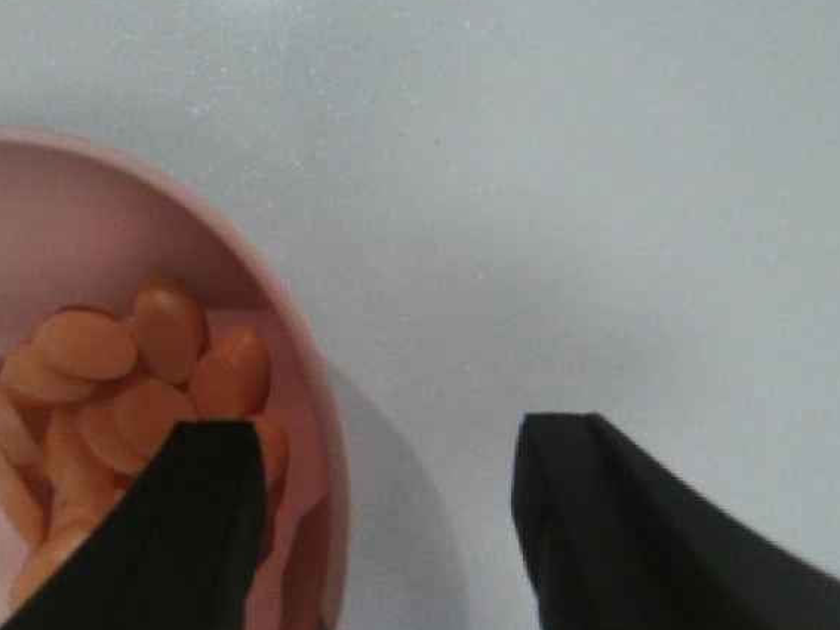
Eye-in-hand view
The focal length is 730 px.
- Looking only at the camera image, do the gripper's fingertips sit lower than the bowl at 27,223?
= yes
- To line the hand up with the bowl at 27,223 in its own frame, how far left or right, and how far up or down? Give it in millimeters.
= left: 77 / up: 26
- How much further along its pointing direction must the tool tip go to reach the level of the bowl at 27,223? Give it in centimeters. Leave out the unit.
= 5
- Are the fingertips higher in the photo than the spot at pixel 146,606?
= yes
